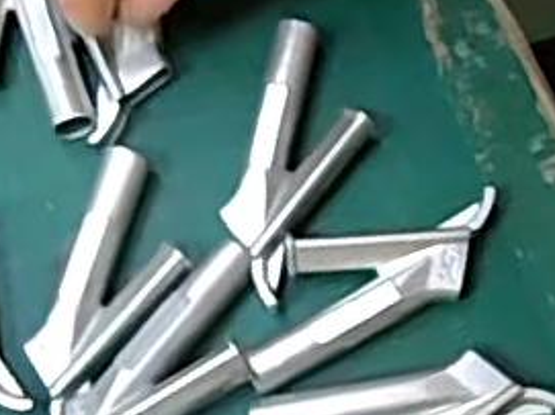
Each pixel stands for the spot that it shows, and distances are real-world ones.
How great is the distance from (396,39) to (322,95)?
0.075ft

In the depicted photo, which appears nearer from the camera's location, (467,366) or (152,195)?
(467,366)

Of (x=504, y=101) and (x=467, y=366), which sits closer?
(x=467, y=366)

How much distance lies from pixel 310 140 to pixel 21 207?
67mm

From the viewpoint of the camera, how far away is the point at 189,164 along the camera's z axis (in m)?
0.275

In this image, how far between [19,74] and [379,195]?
90 mm

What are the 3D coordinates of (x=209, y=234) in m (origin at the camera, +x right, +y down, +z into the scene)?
(-0.015, 0.006, 0.267)

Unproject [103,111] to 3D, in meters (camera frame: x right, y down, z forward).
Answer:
(-0.039, -0.022, 0.274)

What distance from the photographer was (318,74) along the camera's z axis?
0.907 feet

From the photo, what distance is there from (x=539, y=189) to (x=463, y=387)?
51 millimetres

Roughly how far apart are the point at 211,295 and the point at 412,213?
48 millimetres

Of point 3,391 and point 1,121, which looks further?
point 1,121

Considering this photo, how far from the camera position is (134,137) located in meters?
0.277

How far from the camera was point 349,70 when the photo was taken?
0.909 ft

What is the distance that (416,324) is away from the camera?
0.257 meters

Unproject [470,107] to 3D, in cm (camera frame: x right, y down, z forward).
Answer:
(4.5, -2.3, 27.2)

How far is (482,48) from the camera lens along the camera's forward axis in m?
0.276

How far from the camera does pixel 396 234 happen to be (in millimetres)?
258

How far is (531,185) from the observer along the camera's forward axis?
0.265 meters

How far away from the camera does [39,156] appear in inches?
10.93

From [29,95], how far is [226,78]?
0.150 ft
